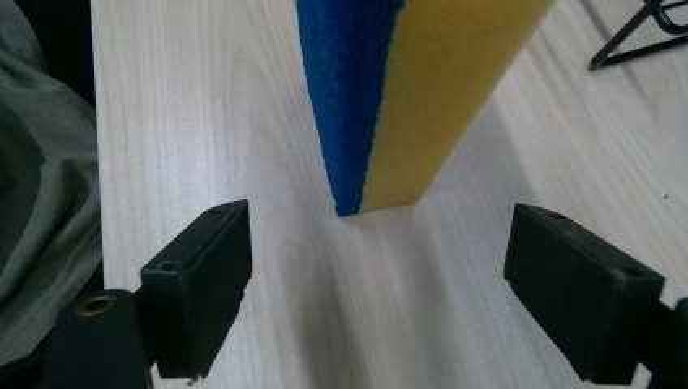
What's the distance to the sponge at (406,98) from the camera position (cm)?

6.7 centimeters

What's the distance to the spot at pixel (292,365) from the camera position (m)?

0.125 meters

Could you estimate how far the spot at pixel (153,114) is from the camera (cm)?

15.5 centimeters

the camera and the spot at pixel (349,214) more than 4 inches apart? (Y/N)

Y

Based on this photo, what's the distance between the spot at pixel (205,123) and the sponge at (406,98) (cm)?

11.3 centimeters

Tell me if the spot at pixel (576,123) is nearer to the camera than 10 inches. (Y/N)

Y

